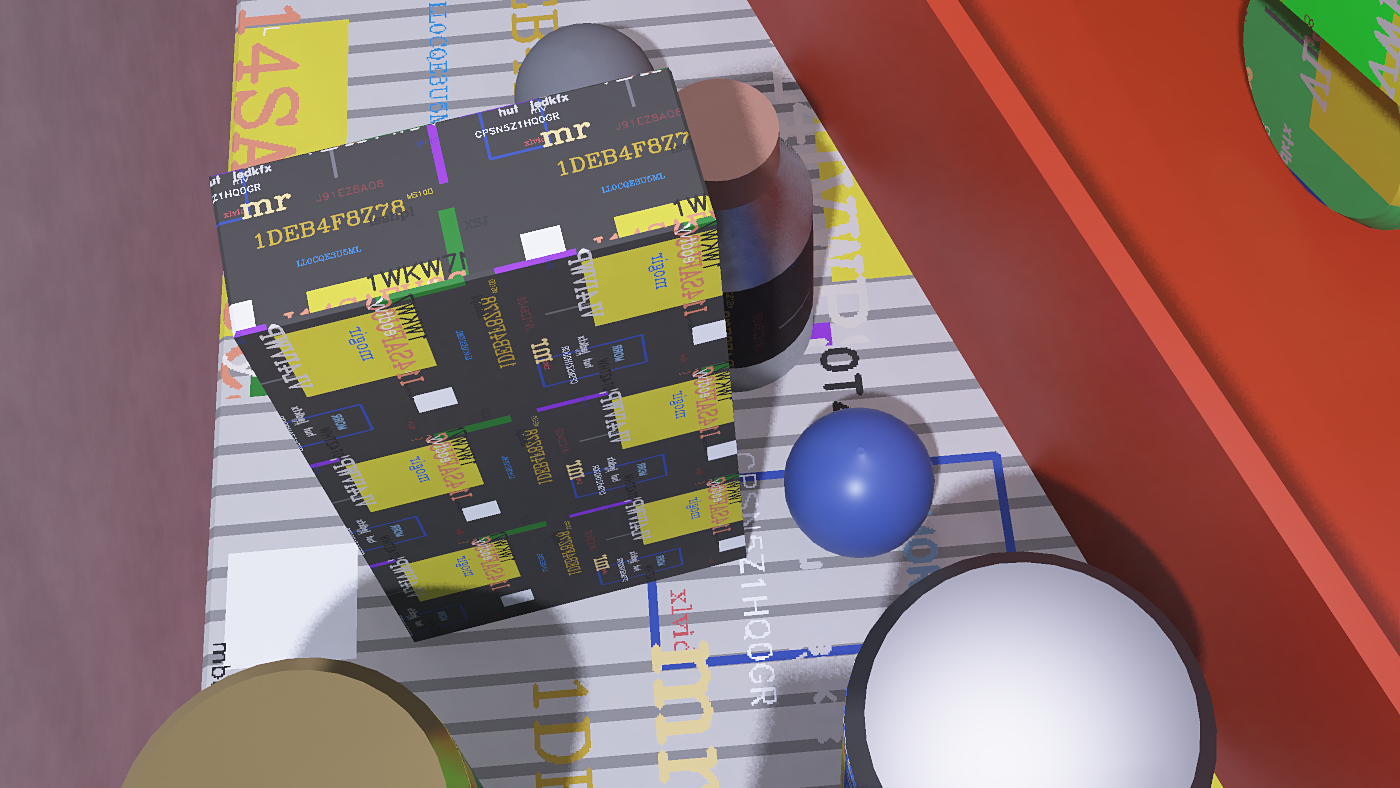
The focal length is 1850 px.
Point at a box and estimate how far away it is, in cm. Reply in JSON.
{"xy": [500, 348], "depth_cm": 37.0}
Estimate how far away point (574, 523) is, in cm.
45.5
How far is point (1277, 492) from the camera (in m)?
0.375
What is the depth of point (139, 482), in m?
1.131
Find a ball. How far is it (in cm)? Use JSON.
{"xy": [859, 482], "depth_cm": 47.0}
